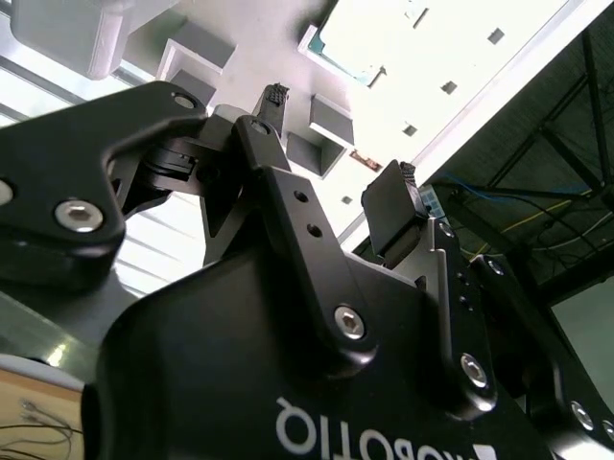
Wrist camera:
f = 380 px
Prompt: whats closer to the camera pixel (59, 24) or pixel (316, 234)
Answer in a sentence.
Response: I'd say pixel (316, 234).

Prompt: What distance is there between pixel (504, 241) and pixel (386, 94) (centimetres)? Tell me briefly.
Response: Roughly 132.6 centimetres in a straight line.

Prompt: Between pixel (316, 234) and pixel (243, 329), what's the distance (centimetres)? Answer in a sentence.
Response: I'd say 2.9 centimetres.

